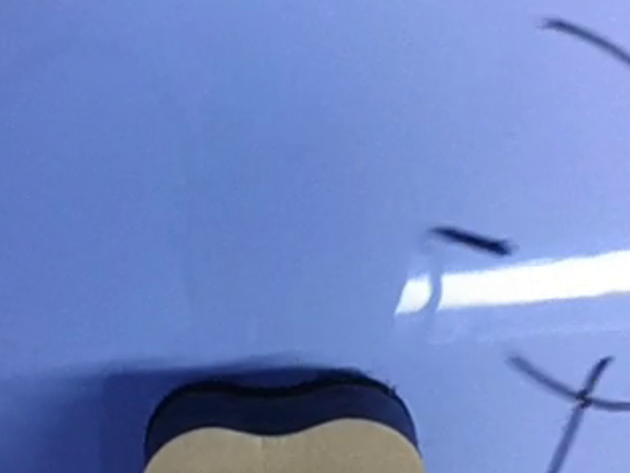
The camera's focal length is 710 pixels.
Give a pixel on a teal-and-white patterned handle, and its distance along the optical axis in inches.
I can't spot any teal-and-white patterned handle.
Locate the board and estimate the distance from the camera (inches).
231,71, 3.5 inches
